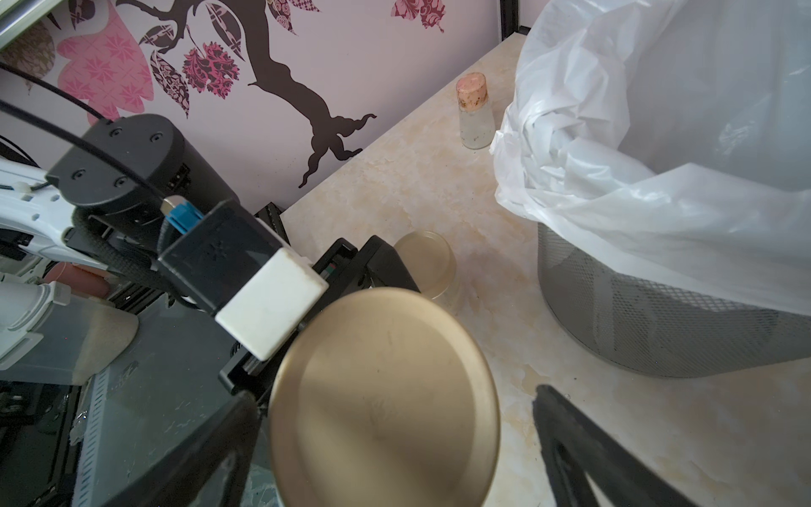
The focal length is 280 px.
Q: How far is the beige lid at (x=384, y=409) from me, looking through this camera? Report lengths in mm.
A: About 98 millimeters.
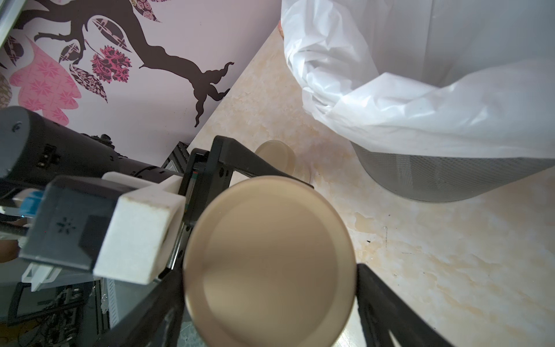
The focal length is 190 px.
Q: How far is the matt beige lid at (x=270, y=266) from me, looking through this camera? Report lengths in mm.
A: About 90 millimeters.
